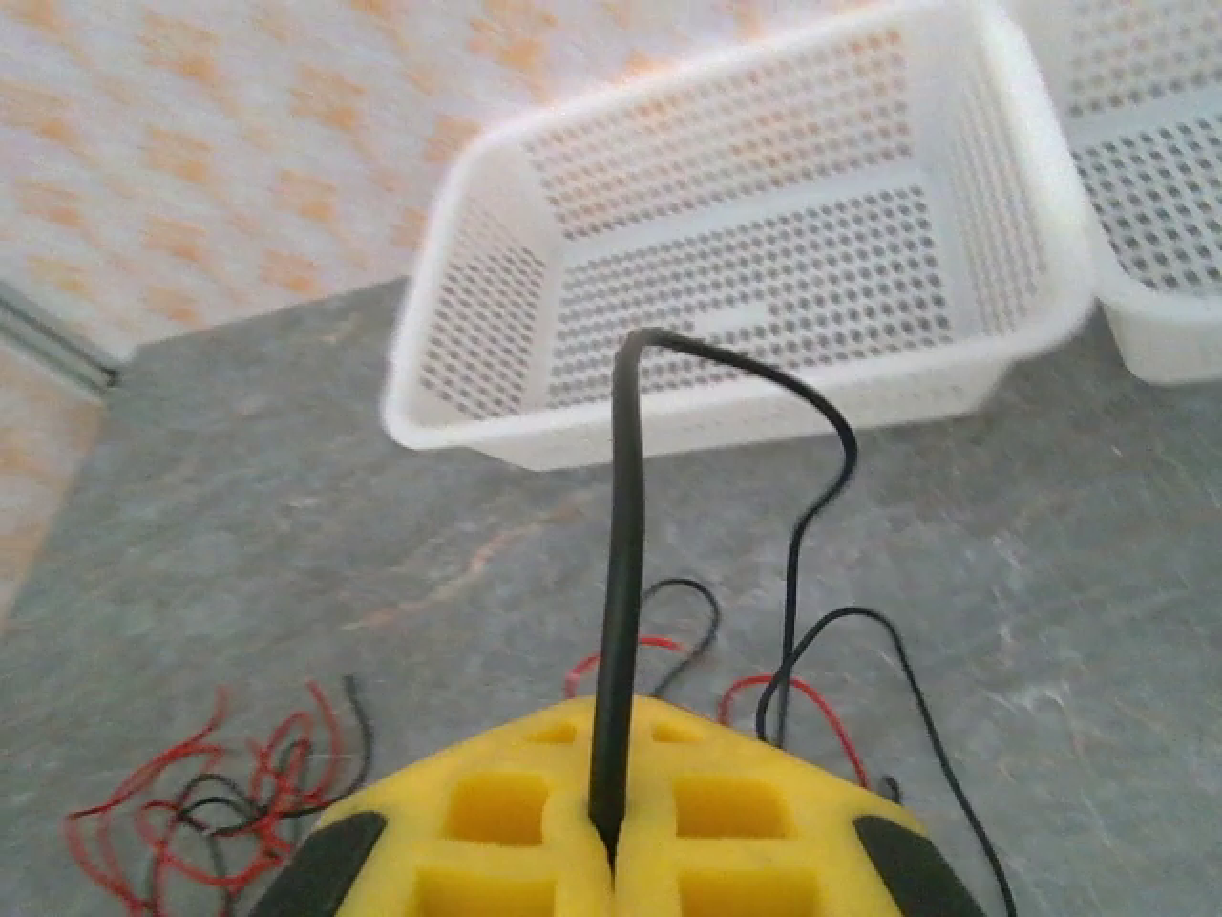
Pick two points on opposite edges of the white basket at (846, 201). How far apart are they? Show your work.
Real size ≈ 35.6 cm
Opposite edges: (415, 276), (1080, 188)
Apparent size = √((1080 − 415)² + (276 − 188)²) = 671 px
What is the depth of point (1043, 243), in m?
0.316
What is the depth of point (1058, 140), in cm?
33.4
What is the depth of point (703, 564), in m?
0.413
